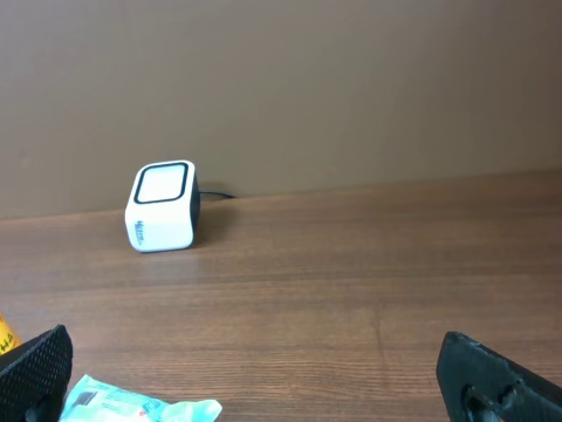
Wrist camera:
How far from the camera would you say the point at (159, 261) is? Report lengths in mm.
486
How far from the camera would you say the point at (468, 369) is? Report lengths in mm.
85
How far from the camera would you say the point at (240, 34) is? Report lengths in mm.
530
How far from the camera would you say the point at (516, 135) is? Report lengths in mm.
592
How far from the camera would you say the point at (540, 205) is? Report lengths in mm.
518
